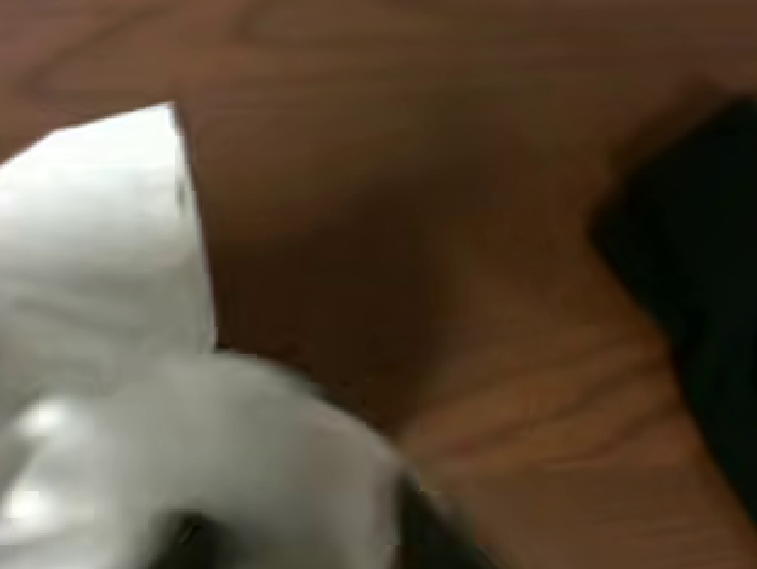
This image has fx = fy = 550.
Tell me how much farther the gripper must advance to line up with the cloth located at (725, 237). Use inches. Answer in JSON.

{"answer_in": 5.8}

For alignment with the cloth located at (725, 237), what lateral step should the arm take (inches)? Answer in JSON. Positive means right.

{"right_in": 6.9}

